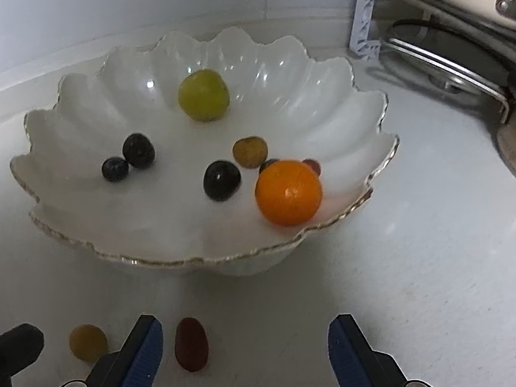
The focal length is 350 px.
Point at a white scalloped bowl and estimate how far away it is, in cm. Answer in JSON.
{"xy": [156, 217], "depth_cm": 24.7}
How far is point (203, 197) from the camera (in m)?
0.259
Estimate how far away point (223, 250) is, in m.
0.222
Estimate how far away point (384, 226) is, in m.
0.253
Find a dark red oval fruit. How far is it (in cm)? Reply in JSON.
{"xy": [191, 342], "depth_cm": 18.4}
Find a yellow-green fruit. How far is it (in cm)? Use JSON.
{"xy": [204, 97], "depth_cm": 28.8}
